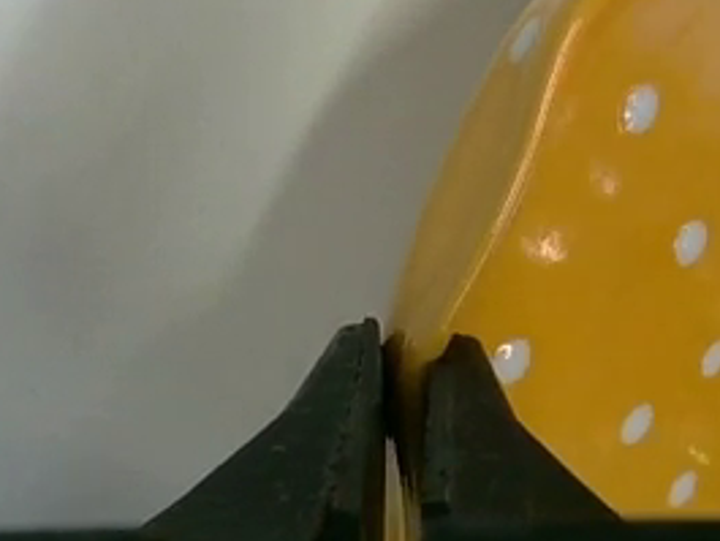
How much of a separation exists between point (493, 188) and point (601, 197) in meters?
0.045

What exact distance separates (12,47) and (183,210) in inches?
2.08

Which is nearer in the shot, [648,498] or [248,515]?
[248,515]

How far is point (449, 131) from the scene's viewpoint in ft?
0.840

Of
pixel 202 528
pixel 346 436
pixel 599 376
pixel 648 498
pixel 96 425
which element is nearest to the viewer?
pixel 202 528

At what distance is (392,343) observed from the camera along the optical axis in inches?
5.58

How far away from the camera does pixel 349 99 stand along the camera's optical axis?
251 millimetres

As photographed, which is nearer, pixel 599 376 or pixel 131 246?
pixel 599 376

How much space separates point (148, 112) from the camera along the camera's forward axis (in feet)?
0.817

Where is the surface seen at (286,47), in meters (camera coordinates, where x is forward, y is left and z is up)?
(0.244, 0.016, 0.051)

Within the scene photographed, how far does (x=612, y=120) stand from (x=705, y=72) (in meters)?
0.021

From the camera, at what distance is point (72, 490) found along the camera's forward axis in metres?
0.296

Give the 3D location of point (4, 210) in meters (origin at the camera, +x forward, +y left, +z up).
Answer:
(0.258, 0.083, 0.014)

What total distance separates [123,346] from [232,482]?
188 mm

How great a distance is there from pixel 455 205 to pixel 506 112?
0.014 m

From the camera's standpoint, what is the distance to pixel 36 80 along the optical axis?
24.4cm

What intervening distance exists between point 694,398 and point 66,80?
153 millimetres

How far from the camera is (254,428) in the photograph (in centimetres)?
29.2

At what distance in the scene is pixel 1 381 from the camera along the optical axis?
0.279 meters

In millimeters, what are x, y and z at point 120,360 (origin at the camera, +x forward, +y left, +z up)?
(279, 60, -23)

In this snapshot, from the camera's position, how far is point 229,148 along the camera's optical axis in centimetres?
25.5

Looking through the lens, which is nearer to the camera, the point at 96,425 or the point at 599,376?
the point at 599,376

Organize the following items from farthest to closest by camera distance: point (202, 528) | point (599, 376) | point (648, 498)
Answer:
point (648, 498)
point (599, 376)
point (202, 528)
